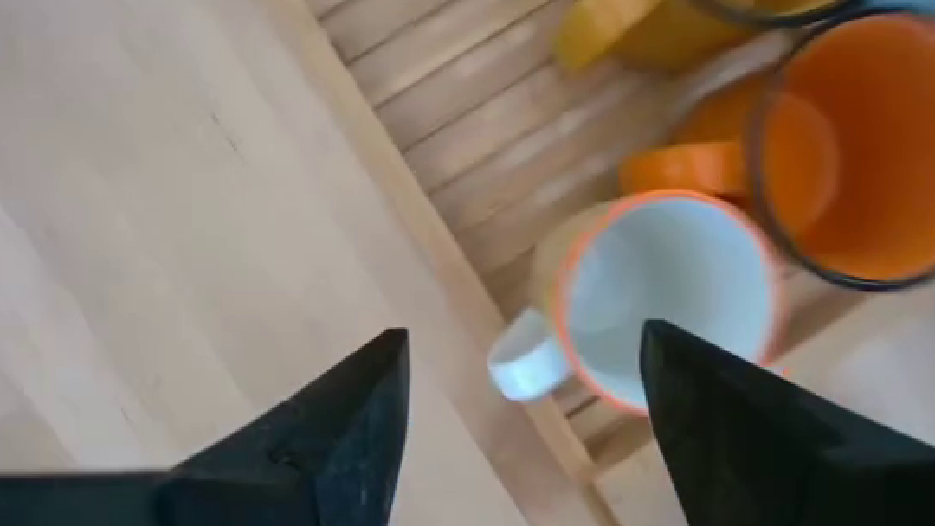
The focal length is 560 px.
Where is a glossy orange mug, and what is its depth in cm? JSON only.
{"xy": [856, 141], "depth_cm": 26.2}
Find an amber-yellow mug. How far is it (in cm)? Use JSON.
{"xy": [670, 4], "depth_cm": 22.0}
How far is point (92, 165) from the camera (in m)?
0.284
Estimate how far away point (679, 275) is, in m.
0.218
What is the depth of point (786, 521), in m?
0.064
